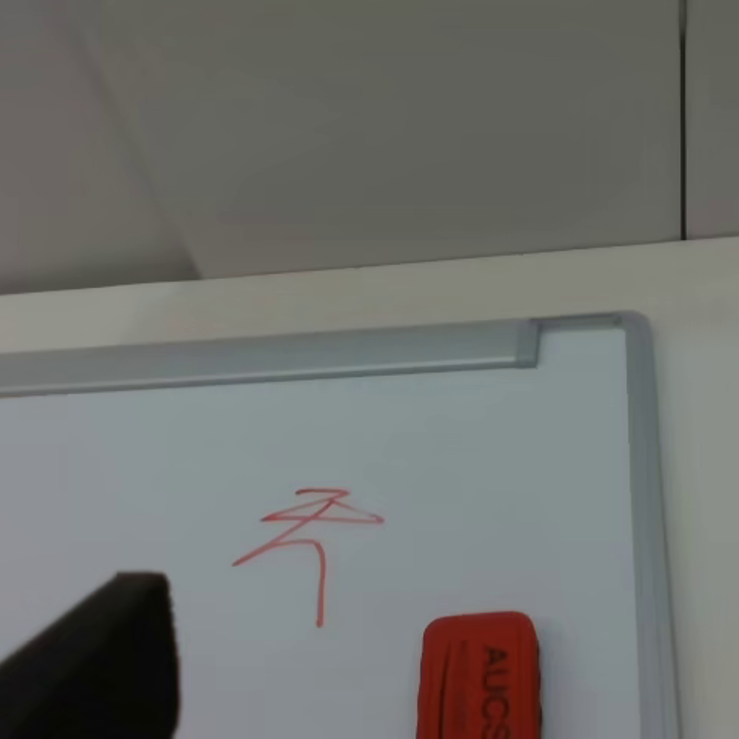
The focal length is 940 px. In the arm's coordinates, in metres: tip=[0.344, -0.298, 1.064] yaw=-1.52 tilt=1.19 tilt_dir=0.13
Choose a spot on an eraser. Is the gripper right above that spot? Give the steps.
Eraser: at (482, 684)
Spot straight below the gripper: below the image
Offset right in the image ~ -0.043 m
Offset up in the image ~ 0.147 m
Image right, in the arm's axes = (cos(yaw), sin(yaw)) = (cos(-1.52), sin(-1.52)) = (0.051, -0.999)
Image up, in the arm's axes = (-sin(yaw), cos(yaw)) = (0.999, 0.051)
Move = offset right * image right + offset up * image up = -0.043 * (0.051, -0.999) + 0.147 * (0.999, 0.051) = (0.145, 0.050) m
New position = tip + move = (0.344, -0.298) + (0.145, 0.050) = (0.489, -0.248) m
Distance to move = sqrt(0.145**2 + 0.050**2) = 0.153 m
Lined up (within 0.02 m)? 0.153 >= 0.02, so no
